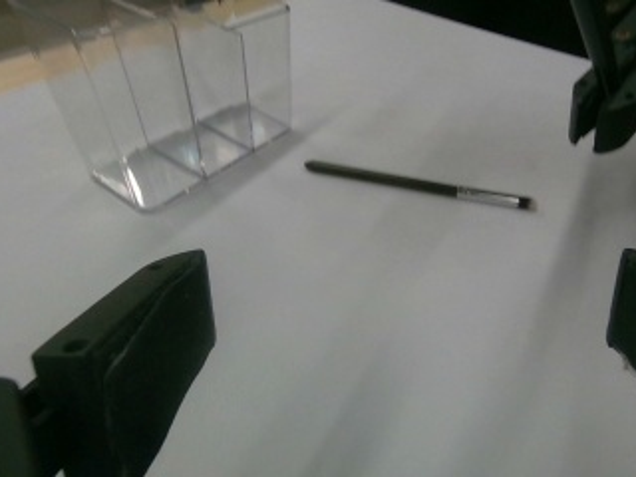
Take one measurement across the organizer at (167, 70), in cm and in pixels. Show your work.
Physical size: about 13.4 cm
Opposite edges: (58, 105), (289, 105)
Apparent size = 289 - 58 = 231 px
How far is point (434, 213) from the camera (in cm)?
27.1
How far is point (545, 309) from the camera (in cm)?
22.7
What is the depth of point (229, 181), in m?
0.273
